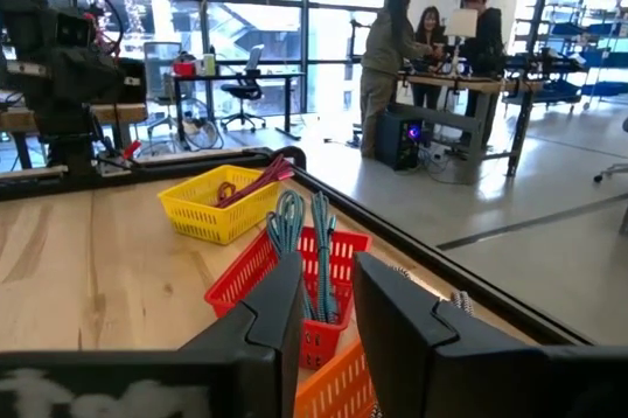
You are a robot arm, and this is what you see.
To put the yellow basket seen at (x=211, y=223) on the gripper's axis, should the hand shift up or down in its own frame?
Down
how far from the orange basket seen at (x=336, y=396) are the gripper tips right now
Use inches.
About 6.0 inches
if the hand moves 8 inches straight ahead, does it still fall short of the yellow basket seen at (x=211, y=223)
Yes
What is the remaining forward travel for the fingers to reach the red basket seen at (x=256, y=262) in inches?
About 8.8 inches
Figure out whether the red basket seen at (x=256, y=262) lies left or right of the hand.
Left
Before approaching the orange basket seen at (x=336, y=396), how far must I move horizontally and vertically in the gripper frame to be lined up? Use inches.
Right by 0.5 inches; down by 5.1 inches
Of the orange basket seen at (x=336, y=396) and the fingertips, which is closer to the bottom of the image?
The orange basket seen at (x=336, y=396)
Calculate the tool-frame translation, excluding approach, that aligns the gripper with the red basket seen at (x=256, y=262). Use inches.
Left by 2.0 inches; down by 4.6 inches
